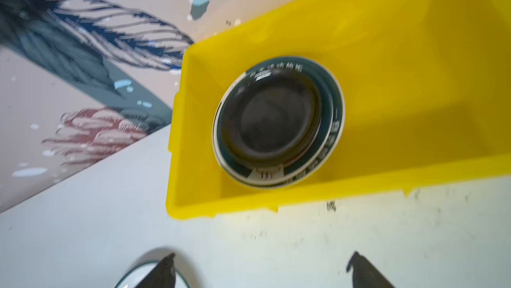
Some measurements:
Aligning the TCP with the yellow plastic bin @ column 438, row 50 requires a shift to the right.
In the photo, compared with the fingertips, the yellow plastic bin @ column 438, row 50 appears higher.
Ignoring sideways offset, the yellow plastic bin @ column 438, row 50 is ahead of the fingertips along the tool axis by 24.6 centimeters.
